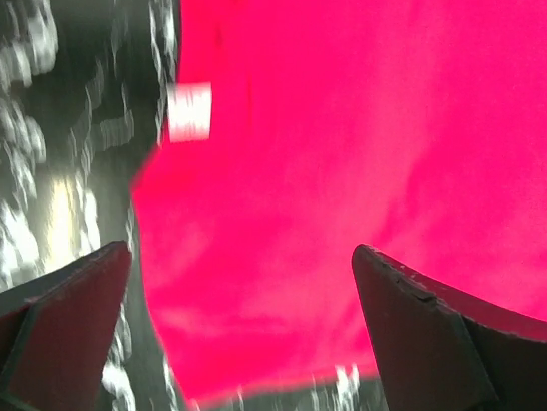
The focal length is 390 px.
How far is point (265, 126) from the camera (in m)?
0.323
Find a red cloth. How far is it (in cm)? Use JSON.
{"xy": [390, 91], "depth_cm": 34.3}
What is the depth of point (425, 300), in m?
0.093
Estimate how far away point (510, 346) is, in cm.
6.3
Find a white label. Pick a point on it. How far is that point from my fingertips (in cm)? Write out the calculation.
Where the fingertips would meet: pixel (241, 254), depth: about 14.9 cm
White label: pixel (189, 99), depth: about 30.6 cm
Forward = object depth - fingertip depth = 30.6 - 14.9 = 15.7 cm
Right of the fingertips: about -4.2 cm
Down from the fingertips: about -10.0 cm
Distance = sqrt(forward^2 + right^2 + down^2) = sqrt(15.7^2 + (-4.2)^2 + (-10.0)^2) = 19.1 cm
